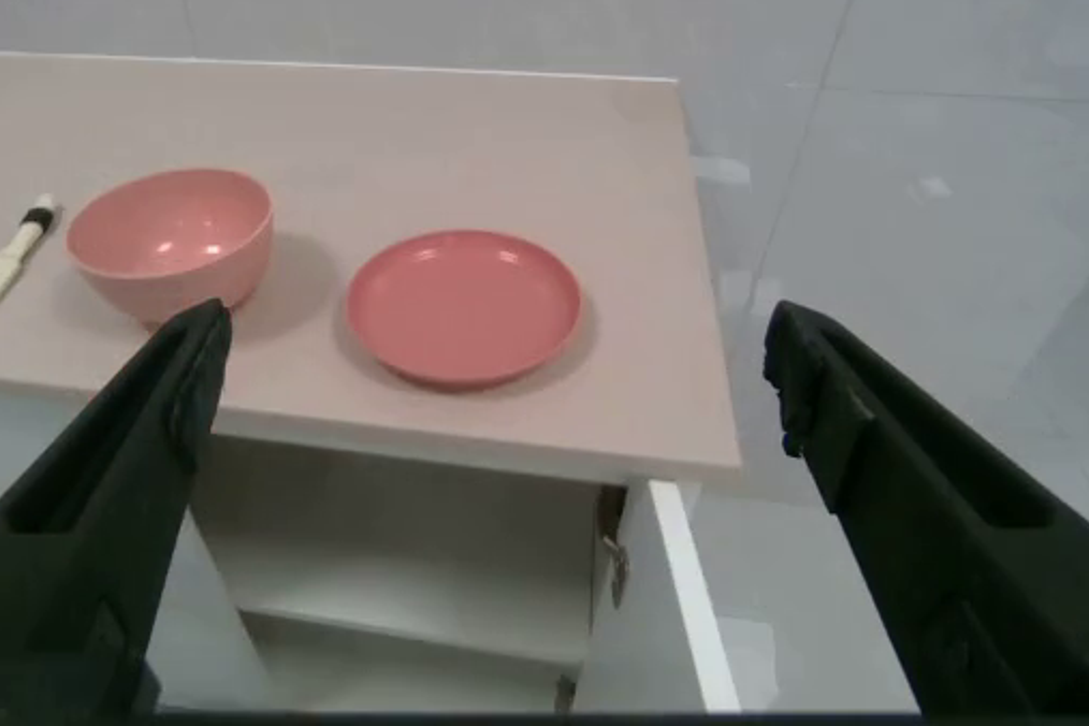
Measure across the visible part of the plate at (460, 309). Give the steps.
Physical size: about 16.4 cm
Edge pixels: (346, 309), (578, 309)
Size in the image = 578 - 346 = 232 px
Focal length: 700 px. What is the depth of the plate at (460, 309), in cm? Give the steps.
Distance = focal length * physical size / size in the image = 700 * 16.4 / 232 = 49.5 cm
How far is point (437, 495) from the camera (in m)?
0.818
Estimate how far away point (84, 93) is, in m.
0.850
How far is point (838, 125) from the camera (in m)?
0.842
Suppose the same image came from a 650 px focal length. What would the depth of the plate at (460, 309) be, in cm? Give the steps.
Distance = focal length * physical size / size in the image = 650 * 16.4 / 232 = 45.9 cm
